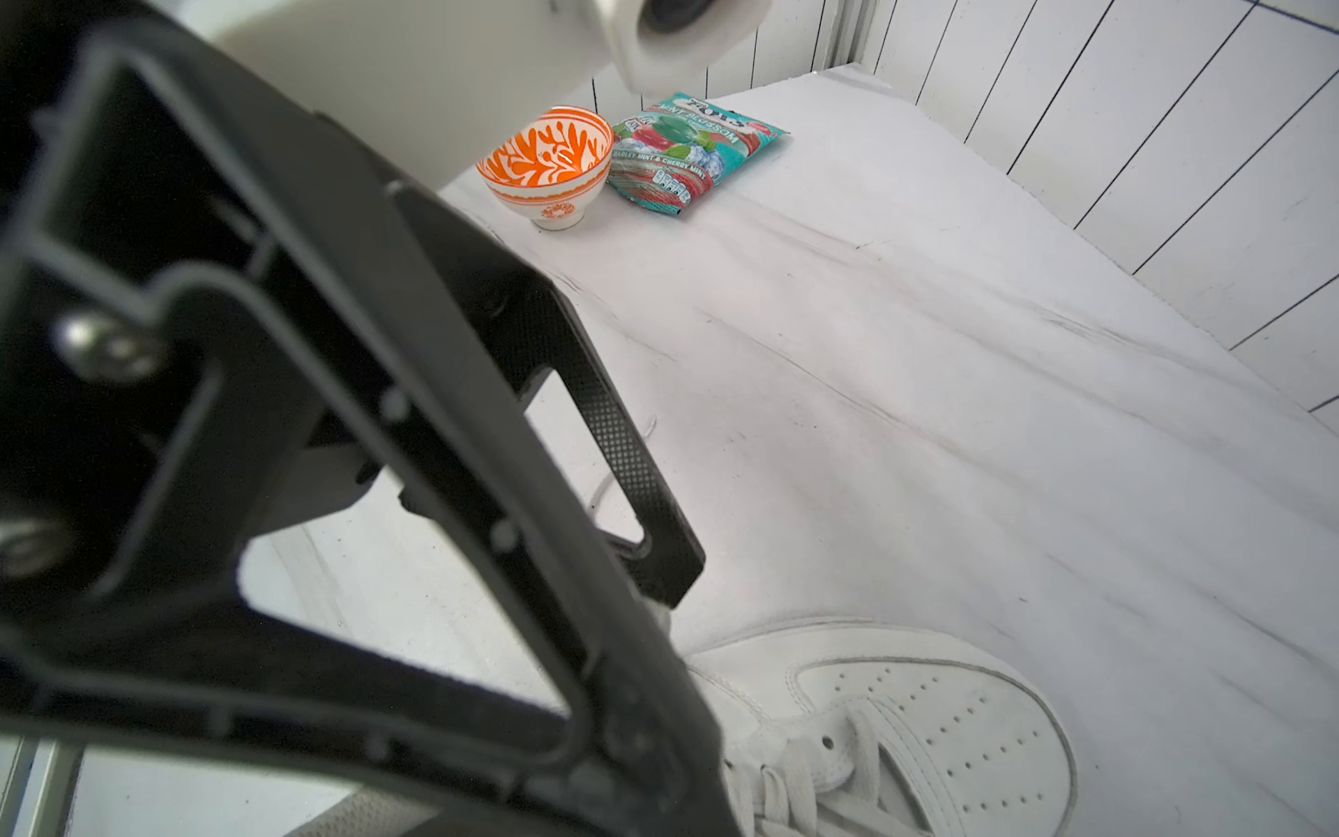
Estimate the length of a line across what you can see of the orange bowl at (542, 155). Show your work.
Actual size ≈ 10.9 cm
Edges: (507, 207), (612, 130)
Apparent size = √((612 − 507)² + (207 − 130)²) = 130 px
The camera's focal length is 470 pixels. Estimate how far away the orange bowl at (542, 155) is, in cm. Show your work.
Depth = focal length × actual size / apparent size = 470 × 10.9 / 130 = 39.4 cm
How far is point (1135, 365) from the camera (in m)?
0.310
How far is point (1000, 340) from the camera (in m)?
0.326
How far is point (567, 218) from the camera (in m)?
0.402
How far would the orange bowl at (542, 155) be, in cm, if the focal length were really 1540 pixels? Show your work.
Depth = focal length × actual size / apparent size = 1540 × 10.9 / 130 = 129.1 cm
